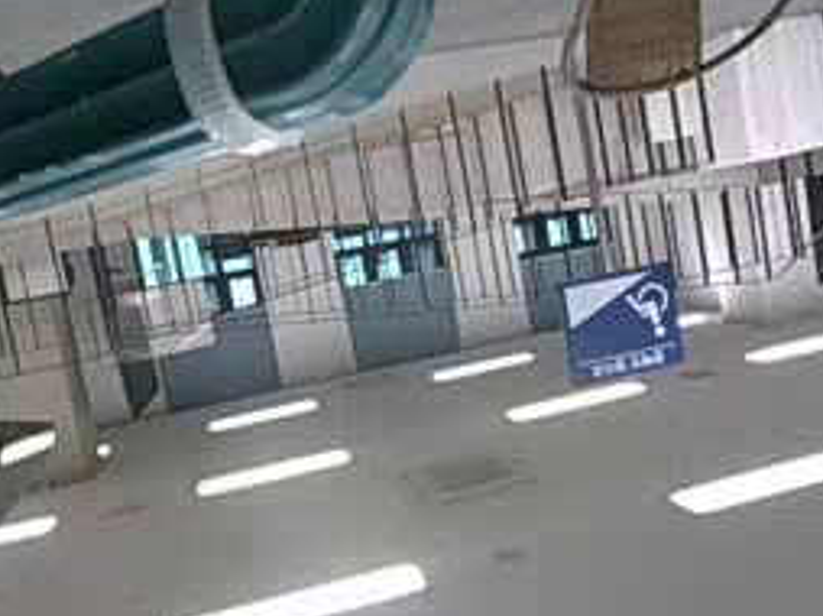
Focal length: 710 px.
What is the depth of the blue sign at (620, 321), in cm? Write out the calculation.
Physical span ≈ 55.8 cm
Edge pixels: (611, 273), (632, 375)
Span in the image = √((632 - 611)² + (375 - 273)²) = 104 px
Distance = focal length × physical span / span in the image = 710 × 55.8 / 104 = 380.9 cm
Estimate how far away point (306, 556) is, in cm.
408.4
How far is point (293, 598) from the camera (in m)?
3.618
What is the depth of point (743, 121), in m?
4.516
